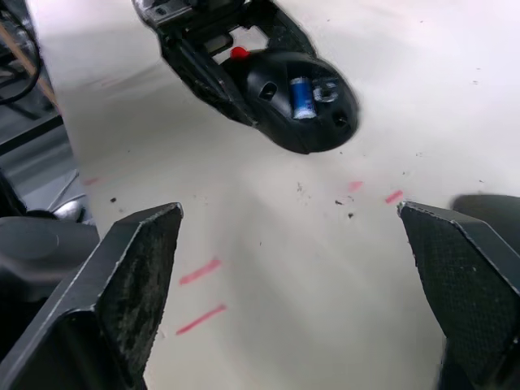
* **the small blue battery_width:** 12 mm
* **the small blue battery distance from lens:** 177 mm
